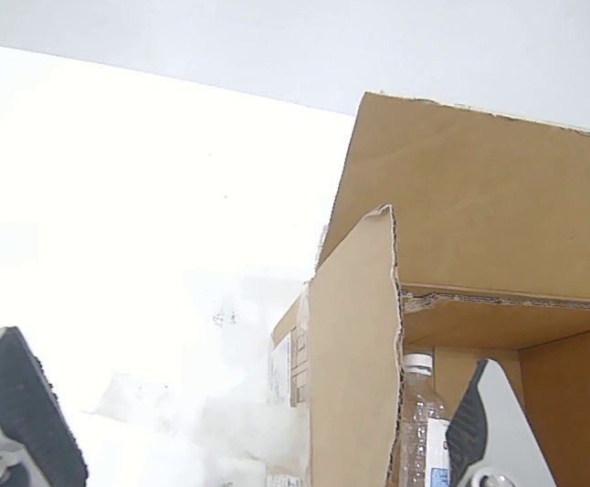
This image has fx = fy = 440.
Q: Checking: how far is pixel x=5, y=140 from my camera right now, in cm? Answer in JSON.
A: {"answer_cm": 46.7}
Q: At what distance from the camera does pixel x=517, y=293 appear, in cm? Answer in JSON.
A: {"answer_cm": 35.0}
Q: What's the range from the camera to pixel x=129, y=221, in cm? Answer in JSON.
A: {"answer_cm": 46.4}
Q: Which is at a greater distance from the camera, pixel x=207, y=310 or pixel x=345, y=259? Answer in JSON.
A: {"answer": "pixel x=207, y=310"}
